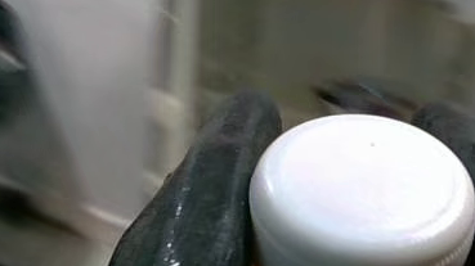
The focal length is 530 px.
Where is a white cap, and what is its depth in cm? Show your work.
Position in the image: (362, 225)
Edge pixels: (255, 235), (474, 235)
Size in the image = 474 - 255 = 219 px
True size ≈ 2.5 cm
Distance from the camera = focal length · true size / size in the image = 530 · 2.5 / 219 = 6.1 cm
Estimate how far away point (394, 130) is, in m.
0.072
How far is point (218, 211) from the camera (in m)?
0.062
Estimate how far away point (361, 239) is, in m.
0.057
